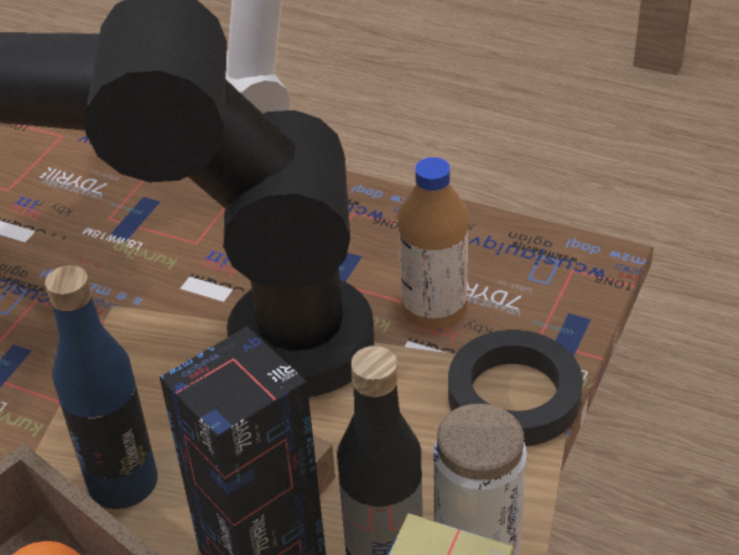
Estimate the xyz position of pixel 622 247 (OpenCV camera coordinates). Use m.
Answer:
(0.247, -0.030, 1.265)

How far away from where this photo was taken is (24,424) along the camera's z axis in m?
1.128

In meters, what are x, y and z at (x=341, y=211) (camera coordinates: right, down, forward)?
(-0.022, -0.052, 1.010)

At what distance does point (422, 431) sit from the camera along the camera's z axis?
1101 mm

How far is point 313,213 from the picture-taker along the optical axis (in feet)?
3.286

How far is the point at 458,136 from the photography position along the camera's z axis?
2.644 meters

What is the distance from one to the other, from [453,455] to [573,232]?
45.0cm

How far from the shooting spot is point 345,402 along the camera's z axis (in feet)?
3.704

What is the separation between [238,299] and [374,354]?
405 millimetres

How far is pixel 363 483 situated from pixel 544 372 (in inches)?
12.00

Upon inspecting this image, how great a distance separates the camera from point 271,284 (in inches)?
41.34

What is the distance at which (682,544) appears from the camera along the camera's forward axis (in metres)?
1.899

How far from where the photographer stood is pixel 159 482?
107.2cm

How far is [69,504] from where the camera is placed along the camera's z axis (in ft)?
3.195

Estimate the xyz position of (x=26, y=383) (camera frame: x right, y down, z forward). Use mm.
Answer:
(-312, 96, 1164)
